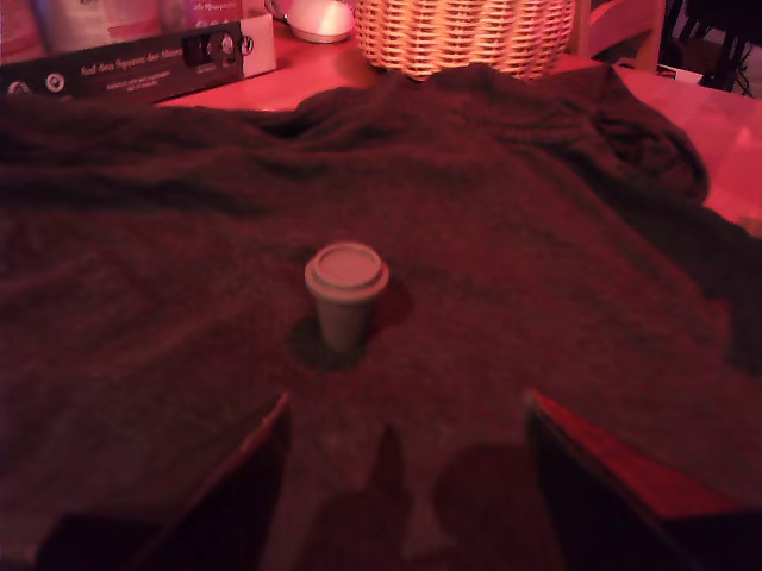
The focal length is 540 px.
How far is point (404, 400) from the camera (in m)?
0.221
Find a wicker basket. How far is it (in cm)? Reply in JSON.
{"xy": [419, 38], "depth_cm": 51.2}
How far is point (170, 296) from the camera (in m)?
0.261
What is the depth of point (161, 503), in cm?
8.1
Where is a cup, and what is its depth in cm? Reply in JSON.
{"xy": [345, 278], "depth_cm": 22.2}
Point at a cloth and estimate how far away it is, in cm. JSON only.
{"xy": [562, 264], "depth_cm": 29.2}
